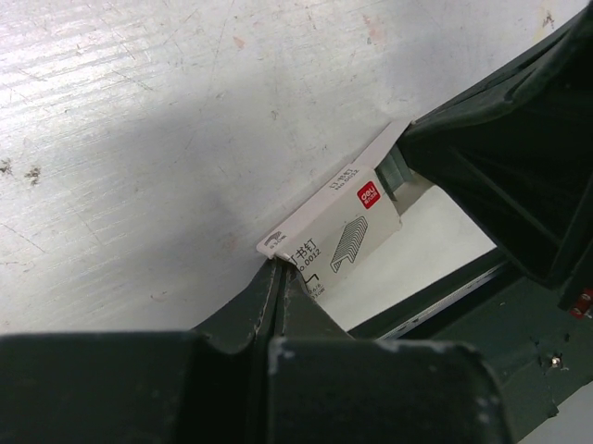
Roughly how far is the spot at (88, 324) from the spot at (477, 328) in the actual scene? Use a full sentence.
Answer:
The direct distance between the spot at (88, 324) and the spot at (477, 328) works out to 20.4 centimeters.
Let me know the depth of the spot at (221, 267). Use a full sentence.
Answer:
The distance from the camera to the spot at (221, 267) comes out to 14.4 centimeters.
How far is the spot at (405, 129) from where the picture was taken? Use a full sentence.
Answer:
As far as I can tell, the spot at (405, 129) is 14.6 centimeters from the camera.
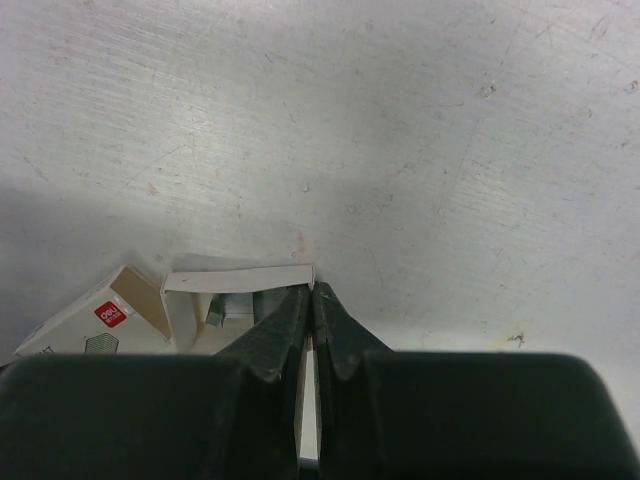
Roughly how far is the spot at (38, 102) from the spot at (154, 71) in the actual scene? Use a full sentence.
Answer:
The direct distance between the spot at (38, 102) and the spot at (154, 71) works out to 3.7 centimeters.
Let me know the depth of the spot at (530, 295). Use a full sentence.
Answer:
The distance from the camera to the spot at (530, 295) comes out to 15.4 centimeters.
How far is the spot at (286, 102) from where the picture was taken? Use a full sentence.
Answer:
As far as I can tell, the spot at (286, 102) is 11.6 centimeters from the camera.
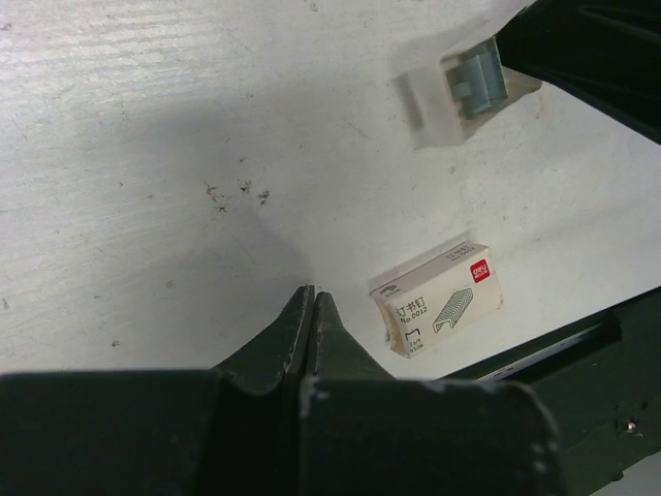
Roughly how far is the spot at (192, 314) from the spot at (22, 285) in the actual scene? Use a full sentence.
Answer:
The direct distance between the spot at (192, 314) and the spot at (22, 285) works out to 5.4 centimeters.
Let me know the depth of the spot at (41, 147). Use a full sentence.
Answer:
The distance from the camera to the spot at (41, 147) comes out to 12.0 centimeters.
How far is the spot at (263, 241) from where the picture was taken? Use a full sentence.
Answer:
As far as I can tell, the spot at (263, 241) is 15.3 centimeters from the camera.
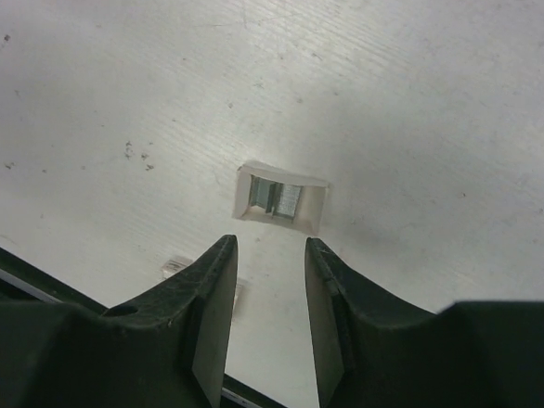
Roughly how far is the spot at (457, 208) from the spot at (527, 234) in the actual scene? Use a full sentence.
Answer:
The direct distance between the spot at (457, 208) and the spot at (527, 234) works out to 4.2 centimeters.
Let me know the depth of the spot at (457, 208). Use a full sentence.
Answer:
The distance from the camera to the spot at (457, 208) comes out to 20.6 centimeters.
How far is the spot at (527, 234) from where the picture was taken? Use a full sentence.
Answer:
As far as I can tell, the spot at (527, 234) is 20.3 centimeters from the camera.
